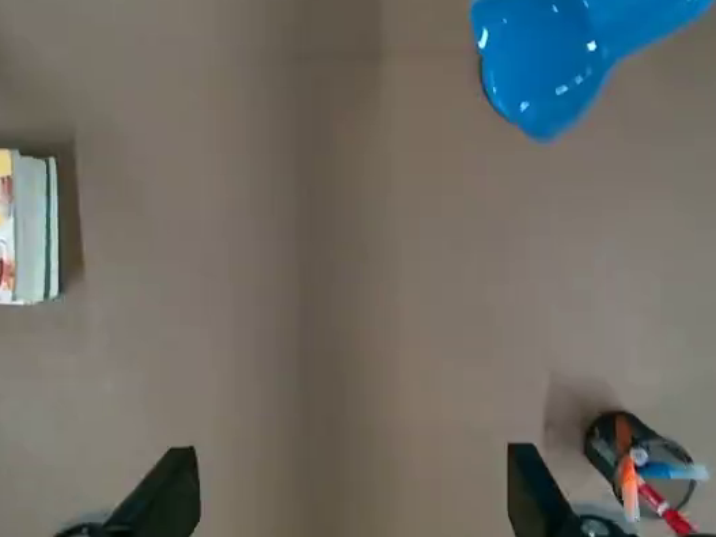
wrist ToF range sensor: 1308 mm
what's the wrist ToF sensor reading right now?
The wrist ToF range sensor reads 1308 mm.

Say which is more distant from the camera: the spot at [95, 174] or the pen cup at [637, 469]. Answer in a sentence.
The spot at [95, 174] lies farther out.

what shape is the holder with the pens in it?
Roughly cylindrical

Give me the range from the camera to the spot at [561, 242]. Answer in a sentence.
The camera is 24.5 inches from the spot at [561, 242].

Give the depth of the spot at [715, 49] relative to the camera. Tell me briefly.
About 23.3 inches.

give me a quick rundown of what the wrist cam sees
A mostly bare brownish surface with items around the edges. There's a glossy blue object at the top right, a stack of what look like books or boxes cut off at the left edge, and a dark holder with colorful pens or markers at the lower right. Two black gripper fingers poke in from the bottom.

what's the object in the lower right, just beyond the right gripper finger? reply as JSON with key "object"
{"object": "pen holder with pens or markers"}

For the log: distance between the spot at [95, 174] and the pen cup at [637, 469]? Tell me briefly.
28.2 inches or so.

